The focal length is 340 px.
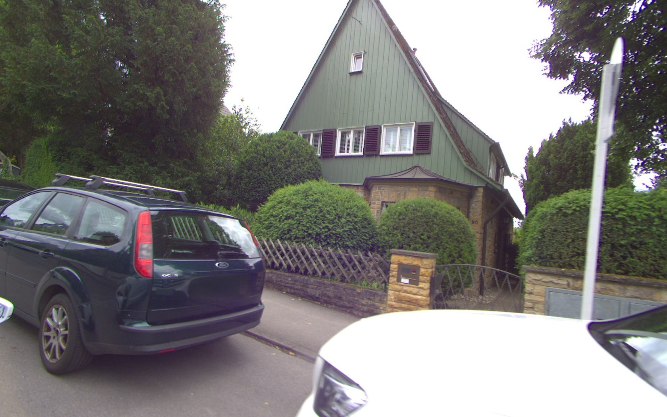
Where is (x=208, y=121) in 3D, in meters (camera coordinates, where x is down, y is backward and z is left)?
(-3.20, -11.80, 4.36)

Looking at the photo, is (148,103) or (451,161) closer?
(148,103)

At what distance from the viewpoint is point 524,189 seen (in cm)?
1509

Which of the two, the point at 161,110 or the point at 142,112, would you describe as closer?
the point at 161,110

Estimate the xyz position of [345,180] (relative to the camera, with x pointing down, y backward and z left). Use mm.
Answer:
(-1323, -12787, -410)

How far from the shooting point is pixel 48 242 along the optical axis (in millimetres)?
3038

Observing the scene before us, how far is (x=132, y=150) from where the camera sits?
36.0 feet

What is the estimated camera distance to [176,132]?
11.5m

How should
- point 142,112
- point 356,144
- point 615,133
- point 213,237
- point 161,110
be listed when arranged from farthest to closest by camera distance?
point 356,144 > point 142,112 > point 161,110 > point 213,237 > point 615,133

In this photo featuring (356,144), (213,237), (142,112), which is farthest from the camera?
(356,144)

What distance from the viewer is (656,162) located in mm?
9423

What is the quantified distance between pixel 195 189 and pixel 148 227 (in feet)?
32.2

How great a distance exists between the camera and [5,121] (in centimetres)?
1889

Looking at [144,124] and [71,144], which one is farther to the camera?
[71,144]

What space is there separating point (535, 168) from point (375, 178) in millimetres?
7541

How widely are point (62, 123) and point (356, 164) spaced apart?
10.4m

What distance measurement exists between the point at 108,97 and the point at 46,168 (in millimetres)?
4228

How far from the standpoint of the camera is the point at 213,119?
1179 centimetres

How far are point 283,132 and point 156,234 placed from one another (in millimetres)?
9941

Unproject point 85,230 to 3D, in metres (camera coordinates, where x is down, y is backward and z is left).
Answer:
(0.11, -3.02, 2.20)

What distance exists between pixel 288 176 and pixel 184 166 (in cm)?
359

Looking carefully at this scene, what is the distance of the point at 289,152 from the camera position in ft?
36.5

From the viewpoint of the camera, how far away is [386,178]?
10309mm
